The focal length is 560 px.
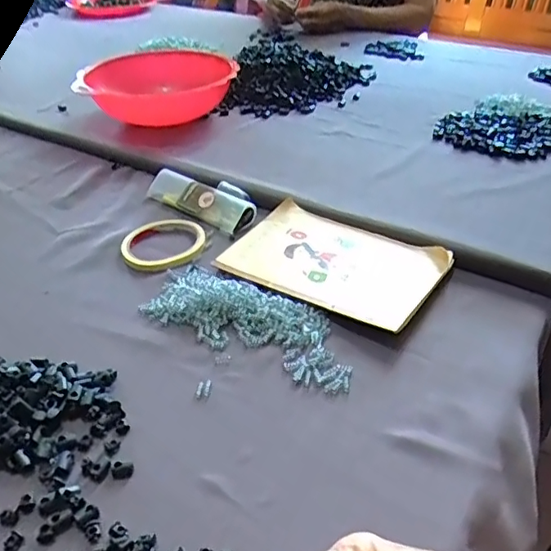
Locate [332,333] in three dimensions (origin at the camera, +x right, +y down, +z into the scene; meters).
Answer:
(0.051, 0.053, 0.500)

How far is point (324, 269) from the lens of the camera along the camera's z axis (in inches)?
22.45

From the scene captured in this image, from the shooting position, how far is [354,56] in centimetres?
135.2

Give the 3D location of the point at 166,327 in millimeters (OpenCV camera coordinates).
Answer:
(-101, 48, 514)

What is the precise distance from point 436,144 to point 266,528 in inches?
25.07

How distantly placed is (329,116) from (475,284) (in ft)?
1.562

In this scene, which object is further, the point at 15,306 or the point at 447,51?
the point at 447,51

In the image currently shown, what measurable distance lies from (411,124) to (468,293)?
0.431 meters

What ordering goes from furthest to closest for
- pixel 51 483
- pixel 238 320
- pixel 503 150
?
pixel 503 150 > pixel 238 320 > pixel 51 483

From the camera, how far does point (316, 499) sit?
1.220 ft

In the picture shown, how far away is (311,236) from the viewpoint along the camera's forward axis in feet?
2.041

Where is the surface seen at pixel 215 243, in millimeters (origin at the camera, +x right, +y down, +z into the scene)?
(-69, -37, 638)

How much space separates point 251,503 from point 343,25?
139.7cm

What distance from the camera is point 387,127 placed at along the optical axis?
2.893 feet

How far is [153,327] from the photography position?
51.6 cm

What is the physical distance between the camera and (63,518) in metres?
0.352

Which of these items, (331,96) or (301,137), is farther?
(331,96)

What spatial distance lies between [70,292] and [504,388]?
1.373 ft

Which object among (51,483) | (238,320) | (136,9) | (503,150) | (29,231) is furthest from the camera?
(136,9)

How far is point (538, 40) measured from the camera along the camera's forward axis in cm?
224.1

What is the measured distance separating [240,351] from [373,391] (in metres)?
0.119

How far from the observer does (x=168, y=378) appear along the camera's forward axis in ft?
1.508

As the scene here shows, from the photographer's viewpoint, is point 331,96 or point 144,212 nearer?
point 144,212
